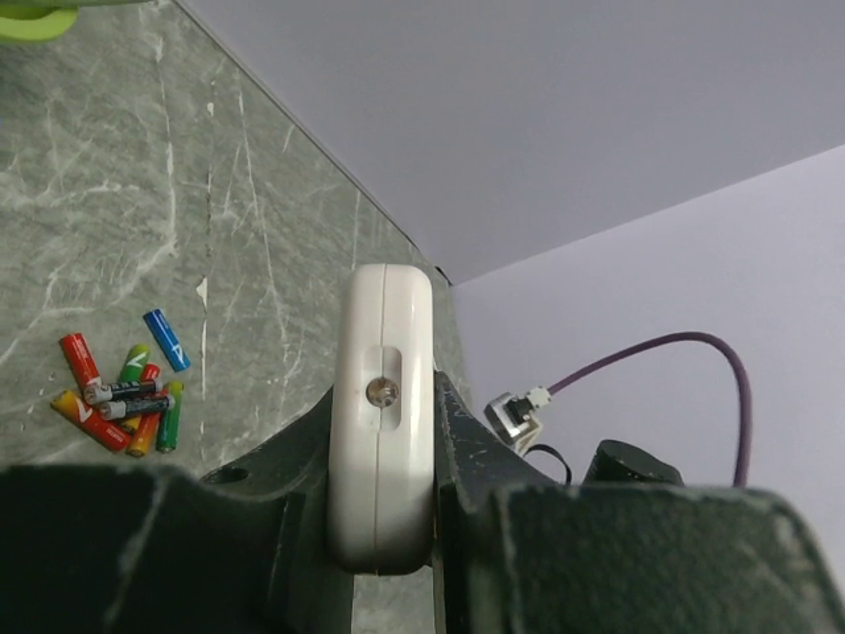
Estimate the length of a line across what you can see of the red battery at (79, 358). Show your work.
Real size ≈ 2.9 cm
Edge pixels: (69, 334), (91, 384)
Size in pixels = √((91 - 69)² + (384 - 334)²) = 55 px
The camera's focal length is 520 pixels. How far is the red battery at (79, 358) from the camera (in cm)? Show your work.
Distance from the camera = focal length · real size / size in pixels = 520 · 2.9 / 55 = 27.4 cm
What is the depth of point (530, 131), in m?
0.731
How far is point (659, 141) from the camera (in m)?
0.776
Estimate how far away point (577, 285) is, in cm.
94.3
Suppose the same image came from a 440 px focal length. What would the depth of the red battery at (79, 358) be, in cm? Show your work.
Distance from the camera = focal length · real size / size in pixels = 440 · 2.9 / 55 = 23.2 cm
